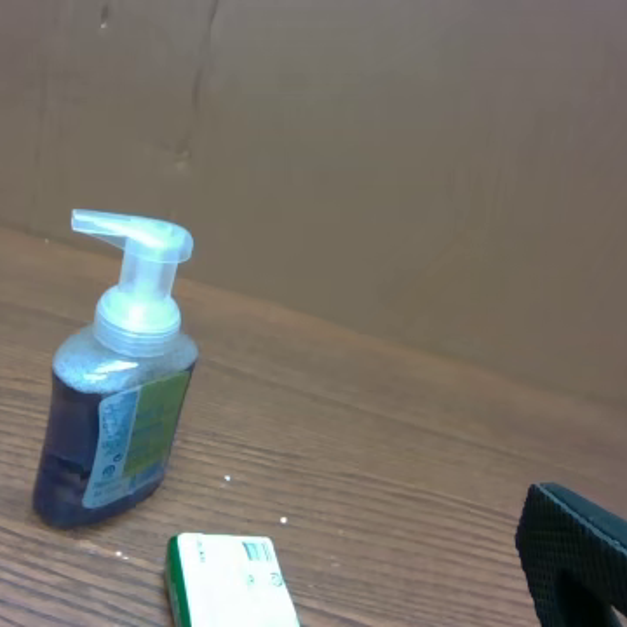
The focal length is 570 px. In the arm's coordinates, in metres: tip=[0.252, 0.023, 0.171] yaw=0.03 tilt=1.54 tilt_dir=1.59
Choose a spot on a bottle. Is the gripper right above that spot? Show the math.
Bottle: at (126, 359)
Going straight down, the gripper lands: below the image
Gap right in the image ≈ -0.035 m
Gap up in the image ≈ 0.162 m
Image right, in the arm's axes = (cos(yaw), sin(yaw)) = (cos(0.03), sin(0.03)) = (1.000, 0.030)
Image up, in the arm's axes = (-sin(yaw), cos(yaw)) = (-0.030, 1.000)
Move = gap right × image right + gap up × image up = -0.035 × (1.000, 0.030) + 0.162 × (-0.030, 1.000) = (-0.040, 0.161) m
Goal = tip + move = (0.252, 0.023) + (-0.040, 0.161) = (0.212, 0.184) m
Length of the move = √((-0.040)² + 0.161²) = 0.166 m
Lined up (within 0.02 m)? 0.166 ≥ 0.02, so no
